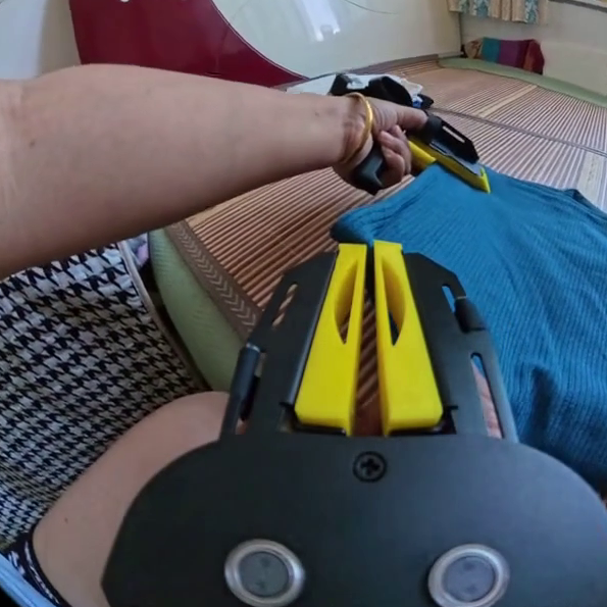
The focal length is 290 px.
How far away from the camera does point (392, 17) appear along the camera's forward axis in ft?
3.22

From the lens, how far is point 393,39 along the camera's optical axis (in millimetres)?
1060

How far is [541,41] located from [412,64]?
997 millimetres

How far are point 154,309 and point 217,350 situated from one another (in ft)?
0.72

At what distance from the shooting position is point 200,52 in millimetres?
745

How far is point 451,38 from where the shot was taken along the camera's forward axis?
4.076ft

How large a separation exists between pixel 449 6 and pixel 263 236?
221.9cm

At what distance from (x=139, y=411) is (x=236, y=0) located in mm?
1332

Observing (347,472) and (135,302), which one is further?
(135,302)

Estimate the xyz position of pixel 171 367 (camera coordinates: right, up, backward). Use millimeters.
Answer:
(-285, -144, -599)

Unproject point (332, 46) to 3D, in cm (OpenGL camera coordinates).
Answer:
(6.6, 114.1, -95.0)

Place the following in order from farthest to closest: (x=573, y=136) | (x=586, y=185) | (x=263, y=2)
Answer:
(x=263, y=2) → (x=573, y=136) → (x=586, y=185)

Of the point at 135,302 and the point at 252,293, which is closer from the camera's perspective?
the point at 252,293

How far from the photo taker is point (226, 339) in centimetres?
39.9

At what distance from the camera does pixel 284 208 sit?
0.51m

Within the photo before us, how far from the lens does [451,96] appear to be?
2.688ft

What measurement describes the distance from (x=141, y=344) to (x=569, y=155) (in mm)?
1076

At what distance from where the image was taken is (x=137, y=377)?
22.15 inches

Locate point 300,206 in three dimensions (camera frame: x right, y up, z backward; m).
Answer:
(-0.009, 0.174, -0.504)

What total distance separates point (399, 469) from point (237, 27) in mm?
1278

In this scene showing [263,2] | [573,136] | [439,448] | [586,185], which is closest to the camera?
[439,448]

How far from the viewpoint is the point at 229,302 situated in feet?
1.38

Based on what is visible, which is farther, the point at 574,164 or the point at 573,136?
the point at 573,136
